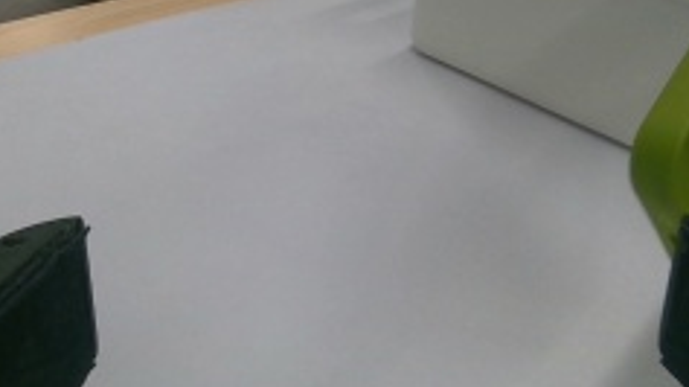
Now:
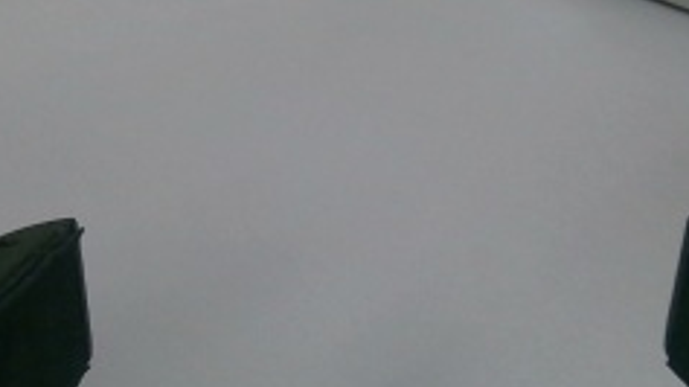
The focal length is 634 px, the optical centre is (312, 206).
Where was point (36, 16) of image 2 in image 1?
out of view
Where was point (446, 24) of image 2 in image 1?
[334, 138]
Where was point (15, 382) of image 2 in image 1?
on the gripper
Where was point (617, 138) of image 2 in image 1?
[486, 269]
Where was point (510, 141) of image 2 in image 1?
[380, 276]
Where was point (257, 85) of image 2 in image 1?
[133, 216]
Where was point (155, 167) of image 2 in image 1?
hidden
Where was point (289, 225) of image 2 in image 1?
out of view
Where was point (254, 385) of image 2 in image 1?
out of view
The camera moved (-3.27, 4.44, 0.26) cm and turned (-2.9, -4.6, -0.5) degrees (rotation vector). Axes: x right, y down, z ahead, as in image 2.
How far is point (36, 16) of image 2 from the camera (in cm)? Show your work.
Match in image 1: out of view, so can't triangulate
Depth ~ 32.7 cm
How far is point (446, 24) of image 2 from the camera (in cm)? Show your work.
Match in image 1: (334, 138)
Lens distortion: small
Without the rotation = (334, 138) rotated by (2.9, 4.6, 0.5) degrees = (386, 105)
Parallax in y = 105 - 24 = 81 px
Pixels from centre = 105 - 206 = -101 px
Depth = (focal length * move down - pixels from centre * move ahead) / parallax = (634 * 4.44 - (-101) * 0.26) / 81 = (2814.96 - (-26.26)) / 81 = 2841.22 / 81 = 35.1 cm
